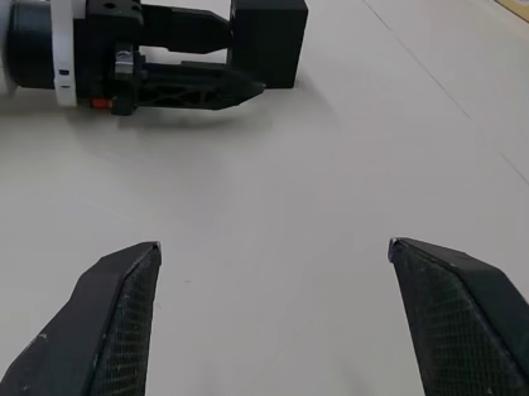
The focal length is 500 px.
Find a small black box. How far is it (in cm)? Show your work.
Pixel: (267, 23)
Edge pixels: (232, 38), (302, 43)
Apparent size = sqrt((302 - 232)^2 + (43 - 38)^2) = 70 px
True size ≈ 4.3 cm
Distance = focal length * true size / apparent size = 500 * 4.3 / 70 = 30.7 cm
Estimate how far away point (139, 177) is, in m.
0.26
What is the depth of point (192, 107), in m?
0.28
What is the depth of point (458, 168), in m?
0.29
